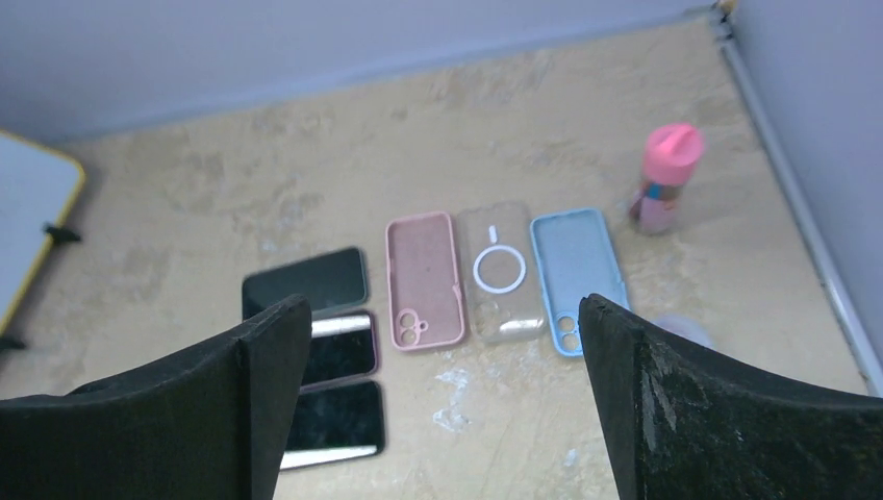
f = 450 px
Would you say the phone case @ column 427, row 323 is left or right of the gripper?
Left
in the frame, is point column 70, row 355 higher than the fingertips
No
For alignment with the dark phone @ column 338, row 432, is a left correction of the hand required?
Yes
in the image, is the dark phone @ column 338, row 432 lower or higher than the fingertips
Lower
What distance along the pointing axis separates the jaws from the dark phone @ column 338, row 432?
5.7 cm
